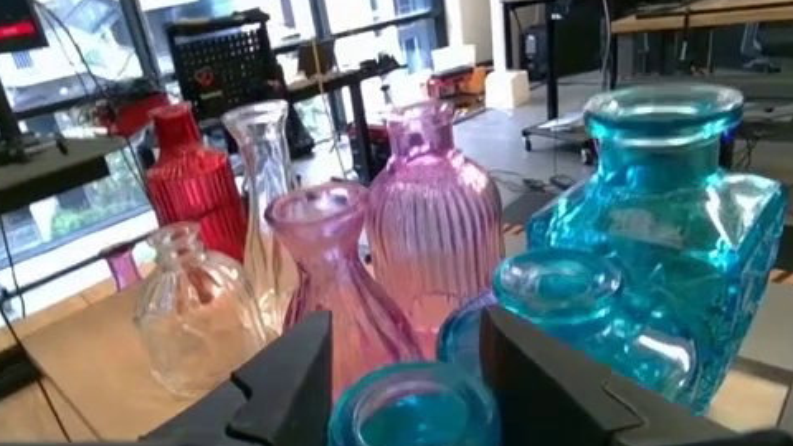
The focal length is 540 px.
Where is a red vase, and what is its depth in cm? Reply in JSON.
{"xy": [190, 182], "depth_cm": 36.1}
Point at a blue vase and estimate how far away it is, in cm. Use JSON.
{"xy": [683, 218], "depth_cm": 16.5}
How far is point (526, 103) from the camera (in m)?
4.59
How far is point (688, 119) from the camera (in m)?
0.16
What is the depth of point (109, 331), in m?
0.36
